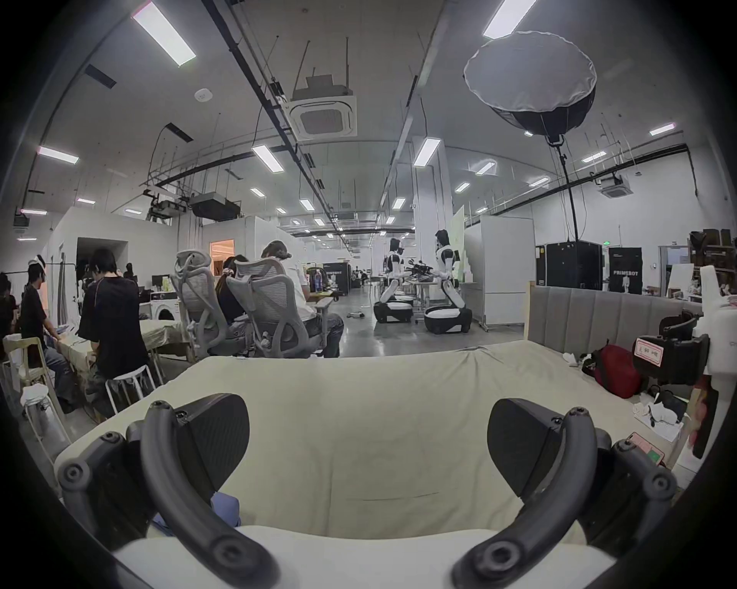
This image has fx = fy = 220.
camera to pixel (209, 245) distance pls
No need to be exact.
Answer: 5.9 m
In the actual world, pixel (335, 145) is how far from pixel (466, 324)? No need to be exact.
Answer: 6.0 m
Which is the far one, pixel (389, 123) or pixel (335, 145)?
Answer: pixel (335, 145)
Pixel (229, 143) or pixel (466, 324), which one's closer?
Answer: pixel (466, 324)
